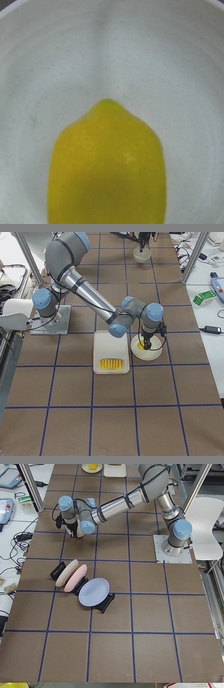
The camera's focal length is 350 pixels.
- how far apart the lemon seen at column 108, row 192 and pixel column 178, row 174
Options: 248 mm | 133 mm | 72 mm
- 72 mm
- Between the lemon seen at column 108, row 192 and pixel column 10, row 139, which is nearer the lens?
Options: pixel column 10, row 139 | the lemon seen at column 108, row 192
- the lemon seen at column 108, row 192
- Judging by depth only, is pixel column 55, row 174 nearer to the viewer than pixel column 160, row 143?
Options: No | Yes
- Yes
